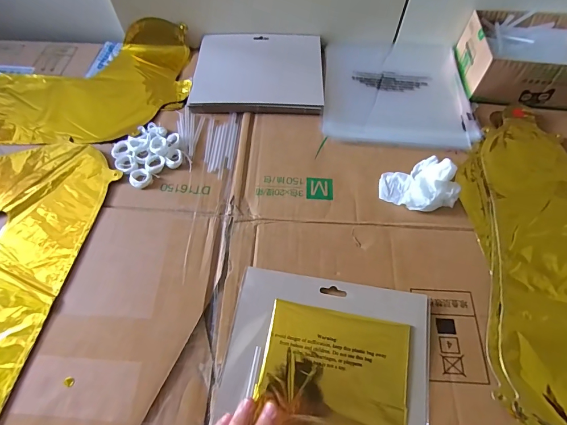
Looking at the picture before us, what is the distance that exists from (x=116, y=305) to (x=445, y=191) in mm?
399

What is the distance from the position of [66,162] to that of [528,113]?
0.646 meters

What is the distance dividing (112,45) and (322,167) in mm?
446

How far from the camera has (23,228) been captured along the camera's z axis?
0.396 metres

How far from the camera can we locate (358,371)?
33.1cm

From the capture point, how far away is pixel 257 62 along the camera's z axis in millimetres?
553

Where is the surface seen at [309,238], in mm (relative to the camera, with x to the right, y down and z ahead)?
(31, 31, 401)

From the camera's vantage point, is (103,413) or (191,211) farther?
(191,211)

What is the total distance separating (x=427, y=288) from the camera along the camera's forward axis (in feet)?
1.236

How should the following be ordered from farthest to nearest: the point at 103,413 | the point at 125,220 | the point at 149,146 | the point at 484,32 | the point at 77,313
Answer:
1. the point at 484,32
2. the point at 149,146
3. the point at 125,220
4. the point at 77,313
5. the point at 103,413

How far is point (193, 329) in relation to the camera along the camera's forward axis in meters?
0.353

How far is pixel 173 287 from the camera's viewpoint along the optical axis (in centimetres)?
37.2

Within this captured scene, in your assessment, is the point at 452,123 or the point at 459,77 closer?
the point at 452,123

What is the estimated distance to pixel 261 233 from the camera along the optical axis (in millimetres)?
404

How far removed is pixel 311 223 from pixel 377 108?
224 millimetres

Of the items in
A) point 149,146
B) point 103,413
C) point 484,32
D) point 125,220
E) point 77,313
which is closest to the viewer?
point 103,413

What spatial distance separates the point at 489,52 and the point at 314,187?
1.032 feet

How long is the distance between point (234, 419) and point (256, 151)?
12.45 inches

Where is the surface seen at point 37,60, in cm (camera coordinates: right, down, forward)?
(-42.0, -26.0, 57.3)

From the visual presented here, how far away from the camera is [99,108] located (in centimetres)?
50.1

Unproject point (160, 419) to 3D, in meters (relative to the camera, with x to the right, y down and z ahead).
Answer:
(-0.114, 0.192, 0.315)

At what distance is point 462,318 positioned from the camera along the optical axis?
1.189 feet
